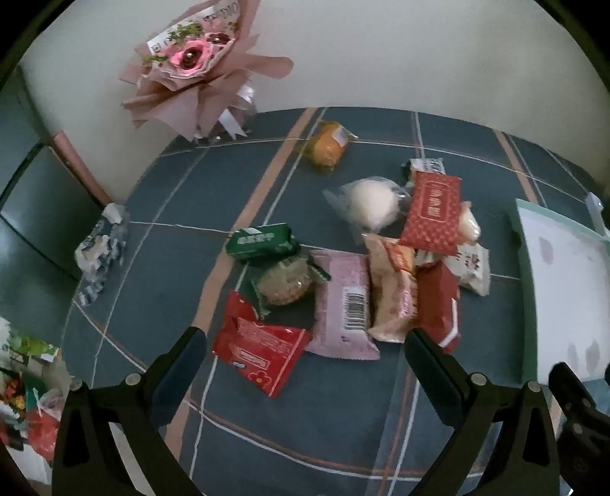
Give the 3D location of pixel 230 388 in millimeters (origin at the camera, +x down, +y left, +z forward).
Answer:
(125, 72, 200)

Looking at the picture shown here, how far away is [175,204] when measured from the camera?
0.369 meters

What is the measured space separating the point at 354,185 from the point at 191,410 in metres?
0.299

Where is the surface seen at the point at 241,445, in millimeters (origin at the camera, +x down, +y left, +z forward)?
(175, 60, 168)

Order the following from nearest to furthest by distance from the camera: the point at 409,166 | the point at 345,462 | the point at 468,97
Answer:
the point at 345,462
the point at 409,166
the point at 468,97

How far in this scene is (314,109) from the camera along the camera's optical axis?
0.450 meters

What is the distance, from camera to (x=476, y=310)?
0.187 m

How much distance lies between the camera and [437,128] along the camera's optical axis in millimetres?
346

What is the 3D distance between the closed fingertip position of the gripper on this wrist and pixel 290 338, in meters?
0.060

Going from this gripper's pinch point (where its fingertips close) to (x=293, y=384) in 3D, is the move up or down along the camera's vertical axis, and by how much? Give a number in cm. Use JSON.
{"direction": "down", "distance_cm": 7.7}

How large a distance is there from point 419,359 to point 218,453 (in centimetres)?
21.8

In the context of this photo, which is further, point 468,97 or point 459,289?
point 468,97

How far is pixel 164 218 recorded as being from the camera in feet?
1.171

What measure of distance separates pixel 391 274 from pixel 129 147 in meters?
0.822

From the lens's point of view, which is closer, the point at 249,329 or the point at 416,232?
the point at 249,329

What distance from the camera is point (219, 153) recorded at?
0.426m

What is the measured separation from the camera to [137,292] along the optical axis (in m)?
0.288

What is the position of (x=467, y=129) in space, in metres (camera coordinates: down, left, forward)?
(-0.271, -0.336, 0.334)

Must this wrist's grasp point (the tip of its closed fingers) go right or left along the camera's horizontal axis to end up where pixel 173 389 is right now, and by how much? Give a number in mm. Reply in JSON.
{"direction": "left", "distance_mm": 48}

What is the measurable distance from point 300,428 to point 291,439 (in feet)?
0.045

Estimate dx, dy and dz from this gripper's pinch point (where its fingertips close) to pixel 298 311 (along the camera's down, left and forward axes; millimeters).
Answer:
(14, 5, 97)

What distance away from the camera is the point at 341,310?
18.6 centimetres

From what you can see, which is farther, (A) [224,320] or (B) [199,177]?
(B) [199,177]

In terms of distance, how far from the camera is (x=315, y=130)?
397mm

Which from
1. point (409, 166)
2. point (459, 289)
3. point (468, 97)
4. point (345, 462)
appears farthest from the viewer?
point (468, 97)

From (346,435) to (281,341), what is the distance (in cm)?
10.4

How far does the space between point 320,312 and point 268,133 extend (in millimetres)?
395
